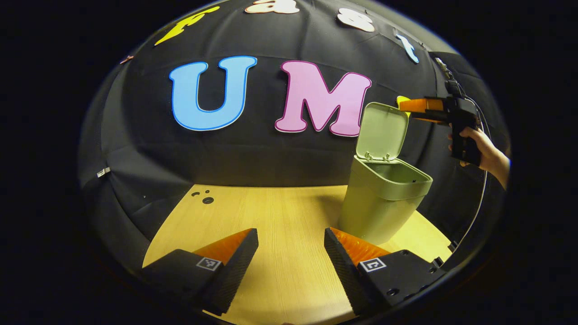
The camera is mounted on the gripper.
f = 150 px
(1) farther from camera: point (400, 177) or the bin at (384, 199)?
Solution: Point (400, 177) lies farther out.
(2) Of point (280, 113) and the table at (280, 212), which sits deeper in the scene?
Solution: The table at (280, 212) is the farther one.
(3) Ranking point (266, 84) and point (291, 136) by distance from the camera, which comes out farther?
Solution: Point (291, 136) sits farther back.
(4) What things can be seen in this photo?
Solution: There is a wooden table, a green bin, colorful letters on a black curtain, two gripper jaws at the bottom, and a hand holding a black and orange device.
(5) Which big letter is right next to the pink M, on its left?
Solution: The blue letter U is next to the pink M, on its left.
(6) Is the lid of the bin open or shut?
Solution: The lid of the bin is open.
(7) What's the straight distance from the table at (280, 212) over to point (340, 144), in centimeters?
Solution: Approximately 39 cm.
